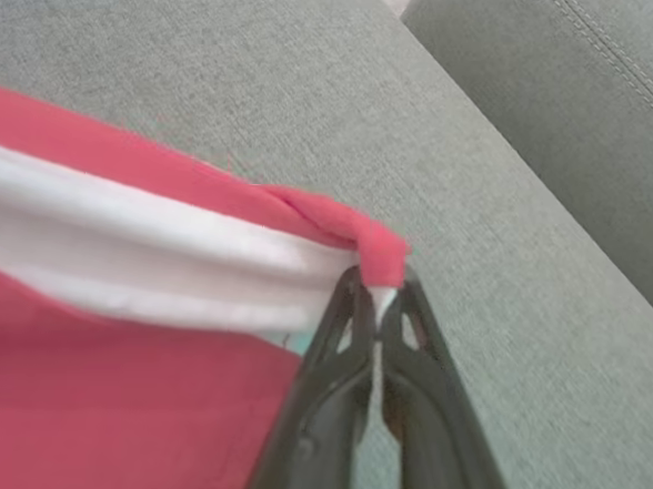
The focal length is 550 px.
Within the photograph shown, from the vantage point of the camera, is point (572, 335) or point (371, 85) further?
point (371, 85)

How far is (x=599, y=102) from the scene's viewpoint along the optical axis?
1.119 ft

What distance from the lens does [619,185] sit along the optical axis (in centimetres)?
34.6

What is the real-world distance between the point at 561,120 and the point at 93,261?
0.323 meters

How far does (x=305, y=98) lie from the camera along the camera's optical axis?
20.4 cm

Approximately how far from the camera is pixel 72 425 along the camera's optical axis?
0.424ft

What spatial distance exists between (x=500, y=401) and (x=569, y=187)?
0.787 feet

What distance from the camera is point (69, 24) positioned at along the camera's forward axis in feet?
0.612

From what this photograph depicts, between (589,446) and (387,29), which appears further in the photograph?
(387,29)

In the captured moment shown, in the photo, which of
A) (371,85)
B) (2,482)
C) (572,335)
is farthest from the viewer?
(371,85)

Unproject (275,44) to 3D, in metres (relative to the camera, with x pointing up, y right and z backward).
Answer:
(0.077, -0.019, -0.212)

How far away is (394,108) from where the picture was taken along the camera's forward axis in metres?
0.220

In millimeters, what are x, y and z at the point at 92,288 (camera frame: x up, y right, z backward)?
(-10, -52, -128)

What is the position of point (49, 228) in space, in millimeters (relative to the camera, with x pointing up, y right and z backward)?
(3, -61, -126)

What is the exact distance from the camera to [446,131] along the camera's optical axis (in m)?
0.227

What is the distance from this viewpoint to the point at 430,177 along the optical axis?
20.7 centimetres

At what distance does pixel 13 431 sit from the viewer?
0.129 m

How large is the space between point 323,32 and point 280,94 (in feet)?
0.148

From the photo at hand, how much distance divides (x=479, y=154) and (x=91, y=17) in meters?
0.155

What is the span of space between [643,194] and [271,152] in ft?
0.889

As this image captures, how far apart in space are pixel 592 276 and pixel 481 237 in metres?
0.056

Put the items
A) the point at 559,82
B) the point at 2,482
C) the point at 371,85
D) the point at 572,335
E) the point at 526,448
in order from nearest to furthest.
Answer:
the point at 2,482 < the point at 526,448 < the point at 572,335 < the point at 371,85 < the point at 559,82

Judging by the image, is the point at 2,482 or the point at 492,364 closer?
the point at 2,482
